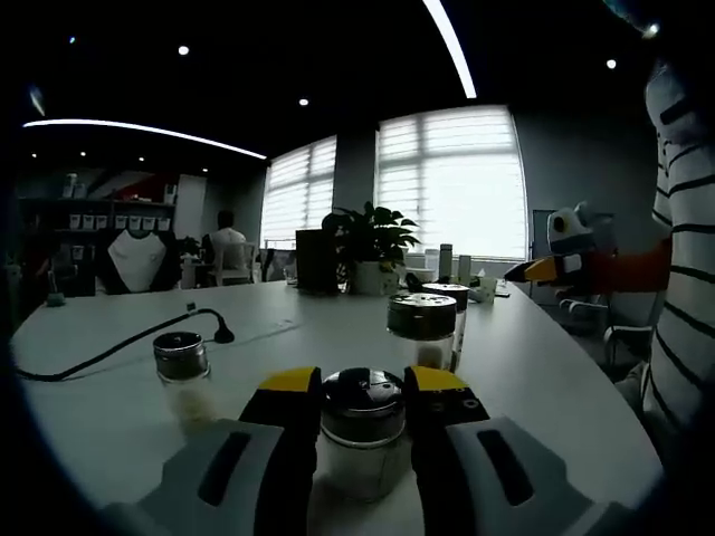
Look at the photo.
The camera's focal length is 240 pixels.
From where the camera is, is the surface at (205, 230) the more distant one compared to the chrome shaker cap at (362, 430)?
Yes
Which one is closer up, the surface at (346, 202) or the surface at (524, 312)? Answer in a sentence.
Of the surface at (346, 202) and the surface at (524, 312), nearest the camera position is the surface at (524, 312).
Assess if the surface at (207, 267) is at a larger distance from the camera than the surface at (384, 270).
Yes
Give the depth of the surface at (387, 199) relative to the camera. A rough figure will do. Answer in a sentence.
The distance between the lens and the surface at (387, 199) is 2.7 meters.
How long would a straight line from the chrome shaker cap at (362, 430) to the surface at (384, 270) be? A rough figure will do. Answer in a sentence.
The straight-line distance between the chrome shaker cap at (362, 430) and the surface at (384, 270) is 0.8 meters.
